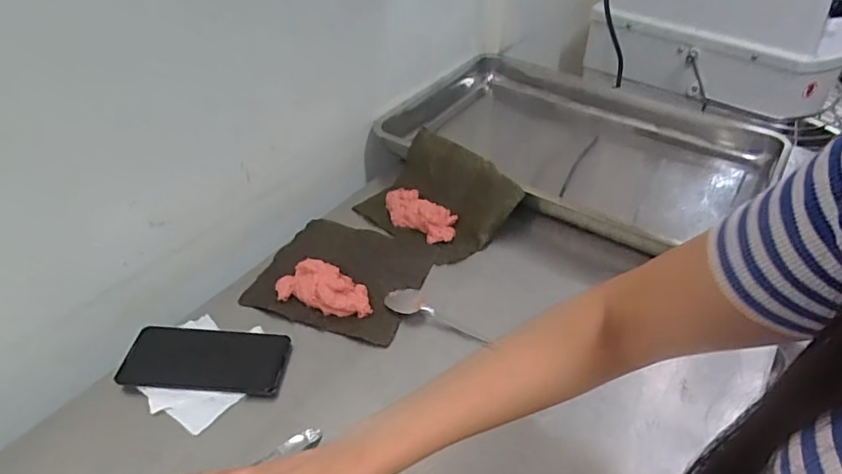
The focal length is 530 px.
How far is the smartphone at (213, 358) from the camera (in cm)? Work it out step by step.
Edges: (124, 357), (286, 370)
Real size across the view ≈ 17.6 cm
Size in the image = √((286 - 124)² + (370 - 357)²) = 163 px
Distance = focal length × real size / size in the image = 530 × 17.6 / 163 = 57.2 cm
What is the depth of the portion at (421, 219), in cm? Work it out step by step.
Edges: (385, 198), (455, 232)
Real size across the view ≈ 10.9 cm
Size in the image = √((455 - 385)² + (232 - 198)²) = 78 px
Distance = focal length × real size / size in the image = 530 × 10.9 / 78 = 74.1 cm
